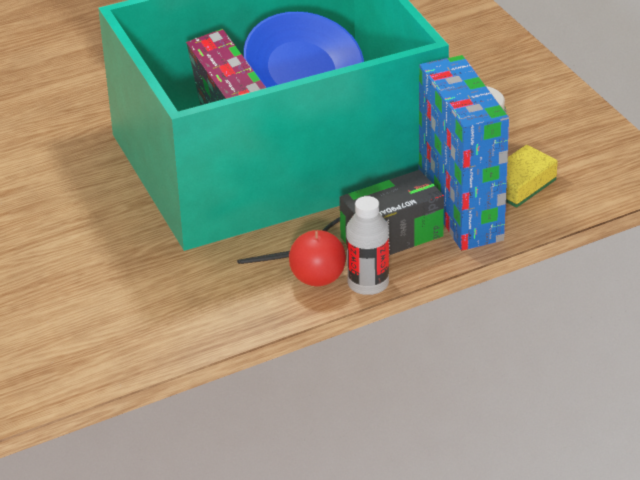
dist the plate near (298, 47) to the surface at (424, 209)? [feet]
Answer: Around 1 ft.
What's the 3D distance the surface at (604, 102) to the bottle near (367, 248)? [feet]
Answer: About 2 ft apart.
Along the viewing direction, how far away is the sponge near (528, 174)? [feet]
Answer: Somewhere near 9 ft.
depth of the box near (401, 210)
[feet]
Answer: 9 ft, roughly.
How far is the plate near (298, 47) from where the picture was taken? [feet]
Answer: About 9 ft.
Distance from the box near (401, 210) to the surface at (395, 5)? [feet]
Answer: Just about 1 ft.
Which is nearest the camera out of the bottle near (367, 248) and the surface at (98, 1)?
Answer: The bottle near (367, 248) sits closer.
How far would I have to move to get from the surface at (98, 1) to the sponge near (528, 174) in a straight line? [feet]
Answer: 3 ft or so.
